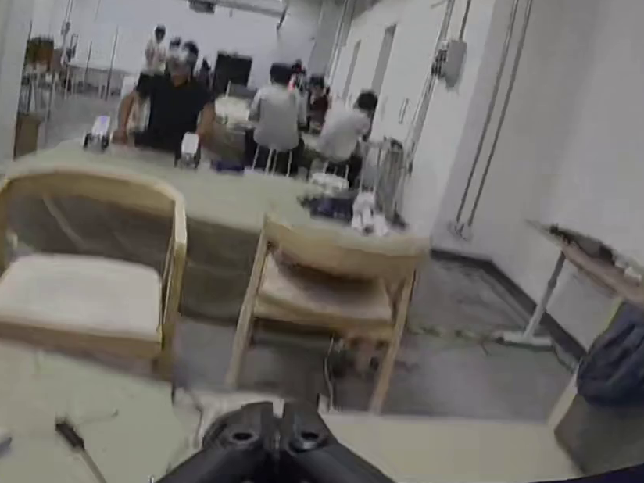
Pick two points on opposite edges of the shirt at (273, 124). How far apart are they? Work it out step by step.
Physical size ≈ 66.8 cm
Opposite edges: (273, 148), (275, 85)
Size in pixels = sqrt((275 - 273)^2 + (148 - 85)^2) = 63 px
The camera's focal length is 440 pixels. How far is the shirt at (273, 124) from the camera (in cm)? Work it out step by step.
Depth = focal length * physical size / size in pixels = 440 * 66.8 / 63 = 466.5 cm
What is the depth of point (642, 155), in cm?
205.6
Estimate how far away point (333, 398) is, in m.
1.815
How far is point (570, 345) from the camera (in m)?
2.410
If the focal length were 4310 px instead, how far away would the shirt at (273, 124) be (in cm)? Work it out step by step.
Depth = focal length * physical size / size in pixels = 4310 * 66.8 / 63 = 4570.0 cm
